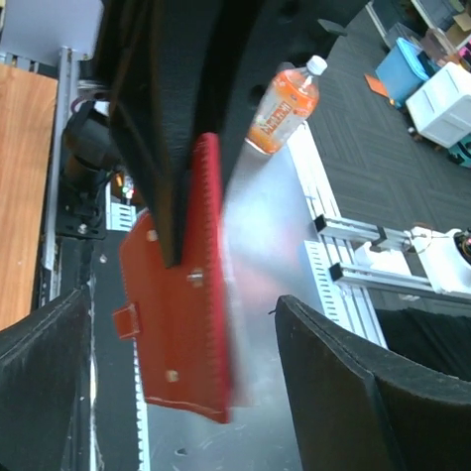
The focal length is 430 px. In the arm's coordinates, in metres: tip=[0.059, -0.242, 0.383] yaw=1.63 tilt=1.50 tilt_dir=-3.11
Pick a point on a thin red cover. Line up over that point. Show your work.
Thin red cover: pixel (171, 316)
Spot straight below the gripper: (31, 456)
Offset right in the picture ~ 0.014 m
Offset up in the picture ~ 0.011 m
Picture right, in the arm's axes = (cos(yaw), sin(yaw)) = (cos(1.63), sin(1.63)) = (-0.059, 0.998)
Picture up, in the arm's axes = (-sin(yaw), cos(yaw)) = (-0.998, -0.059)
Move = offset right * picture right + offset up * picture up = 0.014 * (-0.059, 0.998) + 0.011 * (-0.998, -0.059) = (-0.012, 0.013) m
New position = tip + move = (0.059, -0.242) + (-0.012, 0.013) = (0.047, -0.229) m
Distance to move = sqrt((-0.012)**2 + 0.013**2) = 0.018 m
Already lined up (within 0.02 m)? 0.018 < 0.02, so yes
